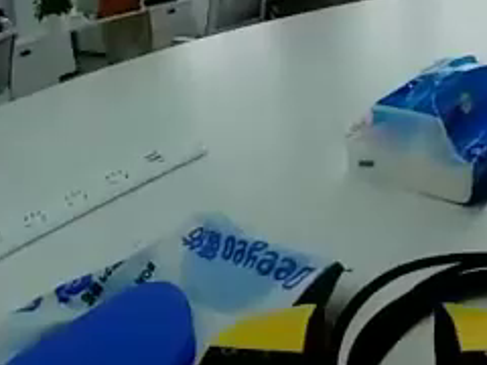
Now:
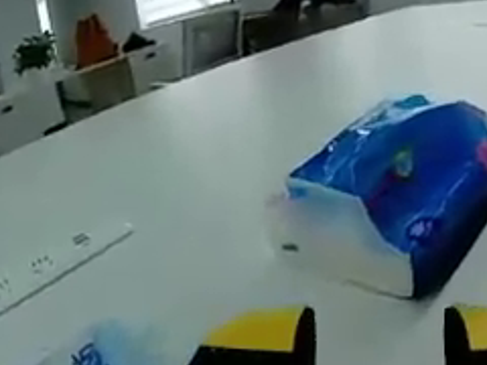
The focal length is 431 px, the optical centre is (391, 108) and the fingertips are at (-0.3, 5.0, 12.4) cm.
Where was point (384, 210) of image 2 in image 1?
[454, 132]
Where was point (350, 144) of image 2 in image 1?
[429, 83]
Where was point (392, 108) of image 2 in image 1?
[456, 63]
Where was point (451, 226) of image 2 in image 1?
out of view
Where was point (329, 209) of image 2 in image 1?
[409, 130]
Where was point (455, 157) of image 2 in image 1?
out of view
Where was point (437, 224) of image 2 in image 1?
out of view
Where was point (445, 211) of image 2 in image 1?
out of view
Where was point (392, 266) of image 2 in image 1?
[457, 176]
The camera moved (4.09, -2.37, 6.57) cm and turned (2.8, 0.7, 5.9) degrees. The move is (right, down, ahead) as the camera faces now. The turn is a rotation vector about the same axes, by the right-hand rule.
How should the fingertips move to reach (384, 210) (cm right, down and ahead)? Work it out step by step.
Match in image 1: (454, 132)
Lens distortion: small
With the camera's turn undone = (454, 132) rotated by (-2.8, -0.7, -5.9) degrees = (452, 147)
Parallax in x = 452 - 384 = 68 px
Pixels from centre = 452 - 391 = 61 px
Depth = (focal length * move right - pixels from centre * move ahead) / parallax = (431 * 4.09 - 61 * 6.57) / 68 = (1762.79 - 400.77) / 68 = 1362.02 / 68 = 20.0 cm
Right of the camera = (x - centre x) * depth / focal length = (384 - 391) * 20.0 / 431 = -0.3 cm
Down from the camera = (y - centre y) * depth / focal length = (210 - 108) * 20.0 / 431 = 4.7 cm
Offset = (right, down, depth) - fingertips = (-0.3, 4.7, 20.0) - (-0.3, 5.0, 12.4) = (0.0, -0.3, 7.6) cm
Between the fingers? no
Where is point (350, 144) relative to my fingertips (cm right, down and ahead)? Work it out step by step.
Match in image 1: (429, 83)
Lens distortion: small
With the camera's turn undone = (429, 83) rotated by (-2.8, -0.7, -5.9) degrees = (422, 101)
Parallax in x = 422 - 350 = 72 px
Pixels from centre = 422 - 391 = 31 px
Depth = (focal length * move right - pixels from centre * move ahead) / parallax = (431 * 4.09 - 31 * 6.57) / 72 = (1762.79 - 203.67) / 72 = 1559.12 / 72 = 21.7 cm
Right of the camera = (x - centre x) * depth / focal length = (350 - 391) * 21.7 / 431 = -2.1 cm
Down from the camera = (y - centre y) * depth / focal length = (144 - 108) * 21.7 / 431 = 1.8 cm
Offset = (right, down, depth) - fingertips = (-2.1, 1.8, 21.7) - (-0.3, 5.0, 12.4) = (-1.8, -3.2, 9.3) cm
Between the fingers? no
